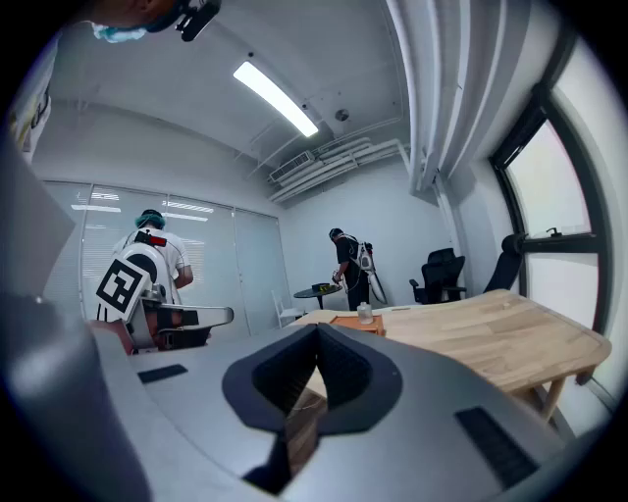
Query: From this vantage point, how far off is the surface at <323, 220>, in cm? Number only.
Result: 291.2
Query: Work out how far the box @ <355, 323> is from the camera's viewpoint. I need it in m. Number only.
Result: 0.640
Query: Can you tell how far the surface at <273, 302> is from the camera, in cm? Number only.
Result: 269.8
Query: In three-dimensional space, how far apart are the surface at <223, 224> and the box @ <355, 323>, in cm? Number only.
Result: 243.8
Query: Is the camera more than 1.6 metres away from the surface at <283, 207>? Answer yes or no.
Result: Yes.
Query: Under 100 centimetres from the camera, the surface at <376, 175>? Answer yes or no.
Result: No.
